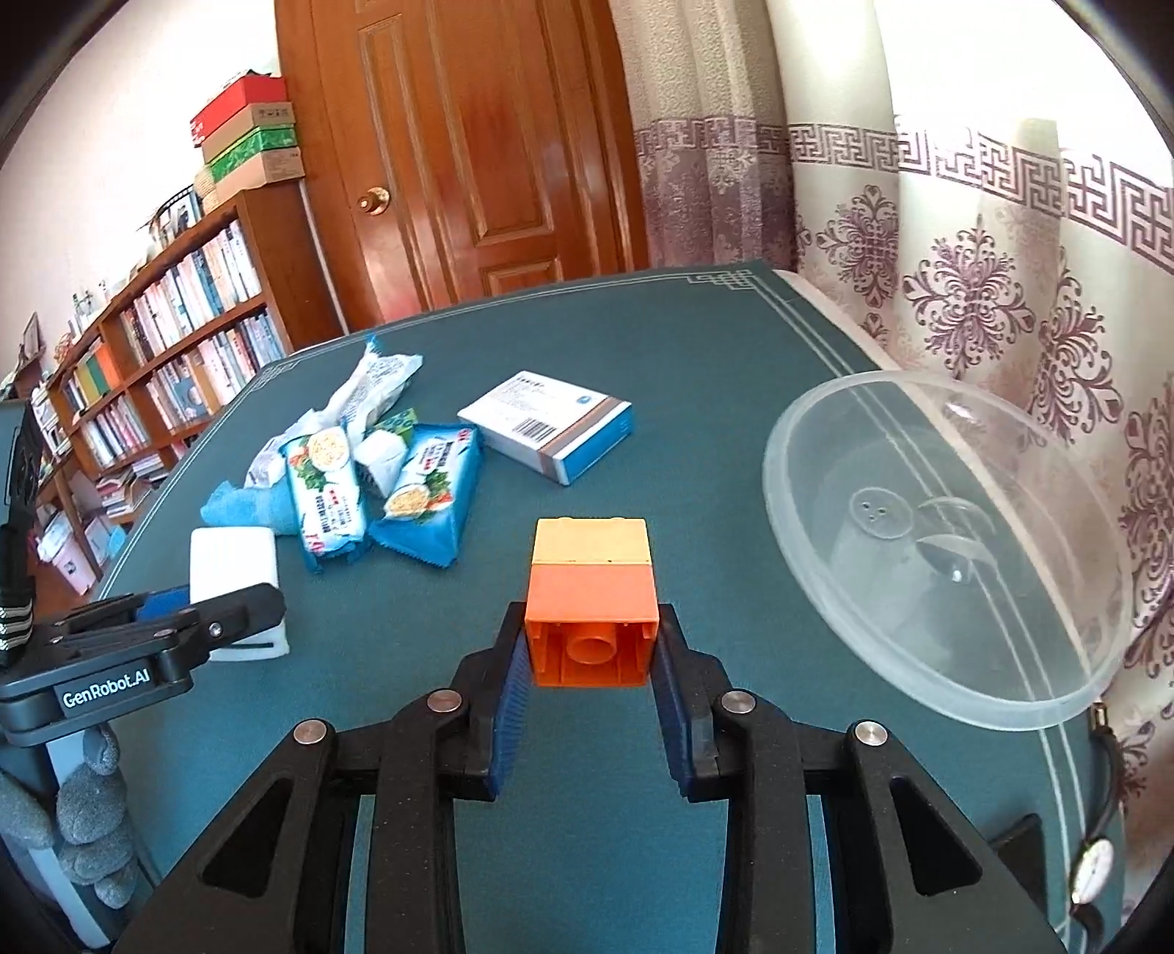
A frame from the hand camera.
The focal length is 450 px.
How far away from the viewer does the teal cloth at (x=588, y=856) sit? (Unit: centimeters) 11.8
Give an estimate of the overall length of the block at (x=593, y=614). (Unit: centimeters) 4.5
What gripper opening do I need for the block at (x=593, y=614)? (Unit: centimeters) 3.0
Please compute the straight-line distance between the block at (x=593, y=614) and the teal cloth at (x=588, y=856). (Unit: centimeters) 9.7
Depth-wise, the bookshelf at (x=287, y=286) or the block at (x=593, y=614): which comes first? block
